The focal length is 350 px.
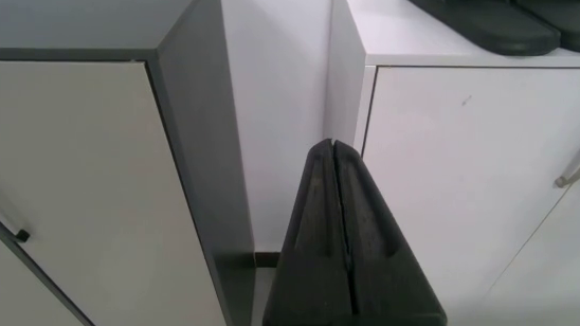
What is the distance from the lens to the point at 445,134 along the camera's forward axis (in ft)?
0.852

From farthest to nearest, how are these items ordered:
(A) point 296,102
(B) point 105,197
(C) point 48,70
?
(A) point 296,102 → (B) point 105,197 → (C) point 48,70

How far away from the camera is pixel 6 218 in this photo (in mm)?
345

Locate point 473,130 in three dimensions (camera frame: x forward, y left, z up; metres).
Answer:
(0.256, -0.140, 0.025)

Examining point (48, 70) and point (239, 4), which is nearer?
point (48, 70)

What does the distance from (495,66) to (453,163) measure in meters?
0.087

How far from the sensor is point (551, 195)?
1.011 ft

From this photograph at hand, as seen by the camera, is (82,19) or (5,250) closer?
(82,19)

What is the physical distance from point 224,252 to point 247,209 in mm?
190

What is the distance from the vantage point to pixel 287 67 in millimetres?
459

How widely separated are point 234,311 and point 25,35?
0.444 meters

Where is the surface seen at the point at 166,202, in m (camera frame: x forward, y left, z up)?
(0.326, 0.114, -0.037)

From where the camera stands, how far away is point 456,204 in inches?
12.44

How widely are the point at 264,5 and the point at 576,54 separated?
12.07 inches

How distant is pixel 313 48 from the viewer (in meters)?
0.439

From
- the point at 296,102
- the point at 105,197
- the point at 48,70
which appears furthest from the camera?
the point at 296,102

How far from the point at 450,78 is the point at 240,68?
297 mm

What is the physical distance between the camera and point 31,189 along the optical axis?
31.6cm

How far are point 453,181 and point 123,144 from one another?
276 millimetres

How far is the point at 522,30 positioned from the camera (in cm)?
22.2

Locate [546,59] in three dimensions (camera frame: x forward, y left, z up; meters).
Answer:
(0.221, -0.171, 0.069)

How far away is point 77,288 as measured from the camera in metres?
0.441

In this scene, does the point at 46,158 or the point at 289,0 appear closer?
the point at 46,158
